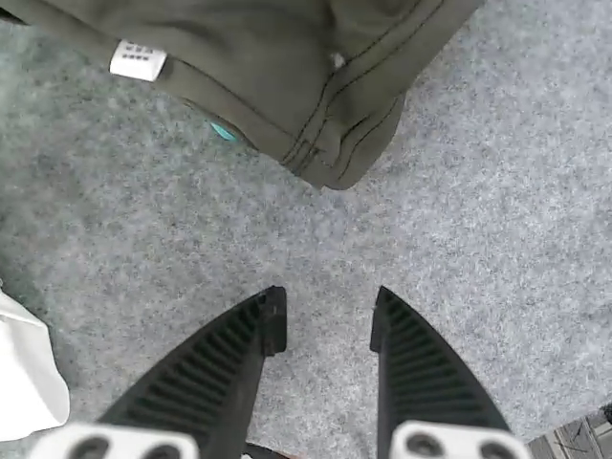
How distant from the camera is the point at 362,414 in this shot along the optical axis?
23.2 cm

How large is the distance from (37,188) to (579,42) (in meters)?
0.25

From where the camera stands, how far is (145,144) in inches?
7.60

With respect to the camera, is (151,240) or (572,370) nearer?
(151,240)

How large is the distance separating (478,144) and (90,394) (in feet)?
0.75

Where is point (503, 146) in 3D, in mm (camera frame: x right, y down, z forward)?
(88, -39, 202)

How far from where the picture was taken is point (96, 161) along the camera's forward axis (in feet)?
0.64

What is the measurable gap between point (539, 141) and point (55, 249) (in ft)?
0.76

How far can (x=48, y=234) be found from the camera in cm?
20.0

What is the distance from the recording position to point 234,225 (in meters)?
0.20

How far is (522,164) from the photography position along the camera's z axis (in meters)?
0.20

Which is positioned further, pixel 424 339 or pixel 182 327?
pixel 182 327

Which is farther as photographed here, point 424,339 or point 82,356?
point 82,356

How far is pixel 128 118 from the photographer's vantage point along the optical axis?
0.19m

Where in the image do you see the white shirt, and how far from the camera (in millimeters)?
(23,382), 216 millimeters

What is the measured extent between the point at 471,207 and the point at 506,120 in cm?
4.2

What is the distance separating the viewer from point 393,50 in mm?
145

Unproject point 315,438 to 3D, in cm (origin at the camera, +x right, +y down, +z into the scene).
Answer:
(0.0, 11.2, 23.3)
